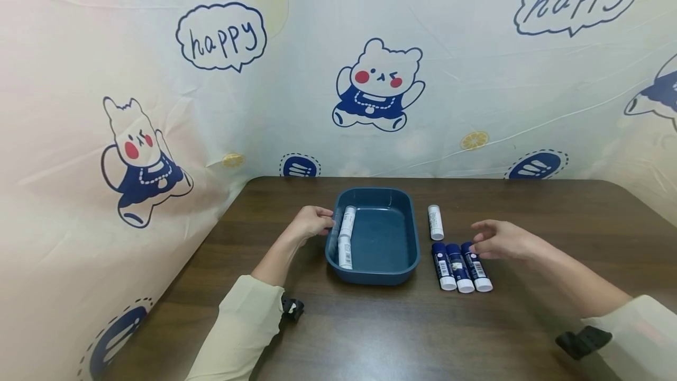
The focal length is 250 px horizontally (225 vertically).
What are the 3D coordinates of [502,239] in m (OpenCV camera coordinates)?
(0.228, 0.082, 0.368)

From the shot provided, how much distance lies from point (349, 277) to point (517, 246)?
26.7 centimetres

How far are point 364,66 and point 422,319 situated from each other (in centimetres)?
52.4

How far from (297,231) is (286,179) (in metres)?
0.406

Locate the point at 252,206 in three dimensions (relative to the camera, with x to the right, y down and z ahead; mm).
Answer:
(-253, 49, 662)

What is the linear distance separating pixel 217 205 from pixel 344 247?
0.371 meters

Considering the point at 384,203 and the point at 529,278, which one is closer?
the point at 529,278

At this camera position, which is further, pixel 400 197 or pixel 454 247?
pixel 400 197

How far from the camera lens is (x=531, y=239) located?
1.133 feet

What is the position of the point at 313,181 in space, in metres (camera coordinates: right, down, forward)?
(-0.107, -0.029, 0.765)

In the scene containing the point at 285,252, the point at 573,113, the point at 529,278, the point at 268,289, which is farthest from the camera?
the point at 573,113

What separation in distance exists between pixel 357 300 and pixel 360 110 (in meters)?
0.440

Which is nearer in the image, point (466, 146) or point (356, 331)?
point (356, 331)

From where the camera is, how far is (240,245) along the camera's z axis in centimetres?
54.6

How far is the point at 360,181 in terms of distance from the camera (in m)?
0.782

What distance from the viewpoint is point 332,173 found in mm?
744

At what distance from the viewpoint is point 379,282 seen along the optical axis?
1.434ft

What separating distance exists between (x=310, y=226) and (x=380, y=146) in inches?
13.40

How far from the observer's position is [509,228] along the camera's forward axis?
1.232 feet

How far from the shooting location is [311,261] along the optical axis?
0.495 m

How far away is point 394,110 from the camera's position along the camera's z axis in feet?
1.875

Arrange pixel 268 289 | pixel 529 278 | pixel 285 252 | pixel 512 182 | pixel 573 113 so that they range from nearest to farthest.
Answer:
pixel 268 289, pixel 285 252, pixel 529 278, pixel 573 113, pixel 512 182

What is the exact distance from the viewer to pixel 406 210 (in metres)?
0.556
